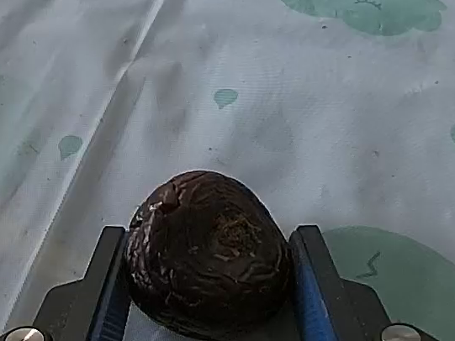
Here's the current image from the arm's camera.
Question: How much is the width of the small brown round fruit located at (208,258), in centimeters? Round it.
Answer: Roughly 3 centimeters.

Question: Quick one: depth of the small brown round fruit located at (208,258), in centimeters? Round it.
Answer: I'd estimate 10 centimeters.

